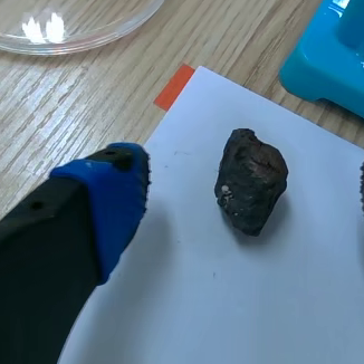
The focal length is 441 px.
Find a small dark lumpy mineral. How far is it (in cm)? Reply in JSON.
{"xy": [249, 180], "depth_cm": 11.4}
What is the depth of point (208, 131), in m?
0.139
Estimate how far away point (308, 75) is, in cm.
13.9
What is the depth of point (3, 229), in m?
0.077
